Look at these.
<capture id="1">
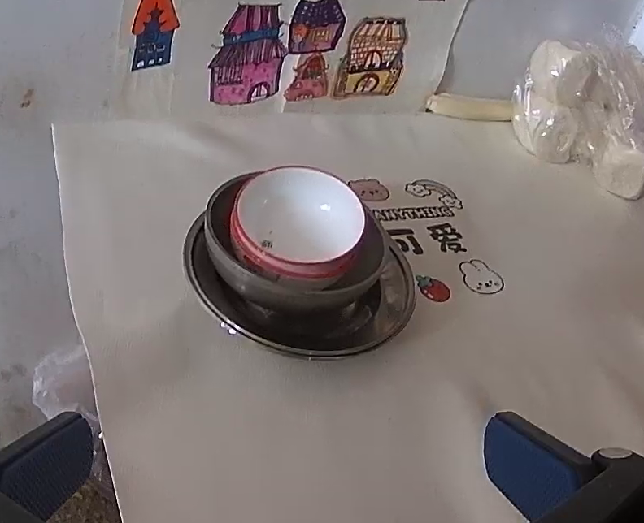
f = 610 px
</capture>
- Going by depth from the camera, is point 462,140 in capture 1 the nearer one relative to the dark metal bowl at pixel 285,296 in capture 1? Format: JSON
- {"value": false}
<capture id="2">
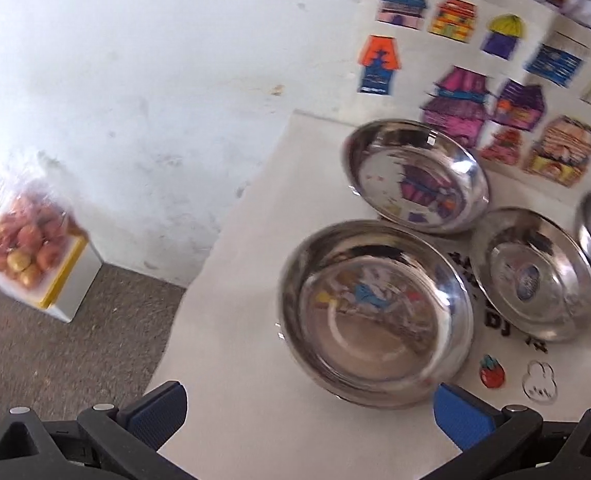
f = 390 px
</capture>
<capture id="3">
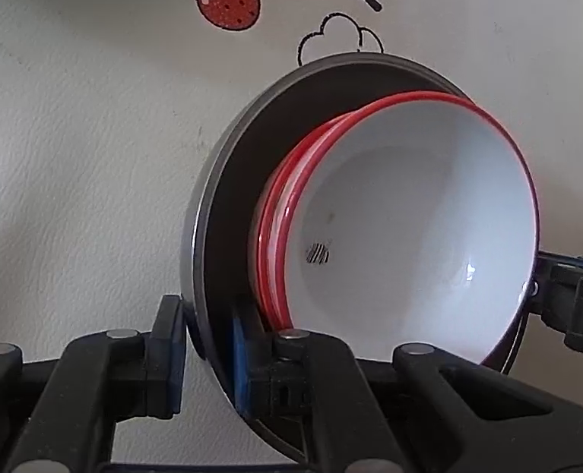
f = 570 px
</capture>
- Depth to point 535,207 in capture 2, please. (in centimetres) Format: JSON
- {"value_cm": 40.9}
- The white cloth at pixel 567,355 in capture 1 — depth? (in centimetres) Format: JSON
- {"value_cm": 46.0}
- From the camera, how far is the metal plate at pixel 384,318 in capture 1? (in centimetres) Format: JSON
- {"value_cm": 40.2}
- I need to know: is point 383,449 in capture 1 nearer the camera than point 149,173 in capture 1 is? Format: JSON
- {"value": true}
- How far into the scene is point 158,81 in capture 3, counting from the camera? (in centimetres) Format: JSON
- {"value_cm": 18.4}
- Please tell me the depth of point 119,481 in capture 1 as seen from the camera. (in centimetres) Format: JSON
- {"value_cm": 30.2}
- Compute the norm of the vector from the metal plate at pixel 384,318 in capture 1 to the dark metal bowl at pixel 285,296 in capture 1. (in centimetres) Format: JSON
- {"value_cm": 7.7}
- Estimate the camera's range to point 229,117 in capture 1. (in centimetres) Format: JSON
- {"value_cm": 59.1}
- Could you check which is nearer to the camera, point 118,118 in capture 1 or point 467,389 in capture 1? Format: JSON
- {"value": "point 467,389 in capture 1"}
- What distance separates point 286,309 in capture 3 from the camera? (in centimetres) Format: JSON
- {"value_cm": 13.5}
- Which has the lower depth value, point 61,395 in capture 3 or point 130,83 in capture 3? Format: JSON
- {"value": "point 61,395 in capture 3"}
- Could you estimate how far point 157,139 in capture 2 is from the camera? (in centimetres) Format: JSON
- {"value_cm": 58.8}
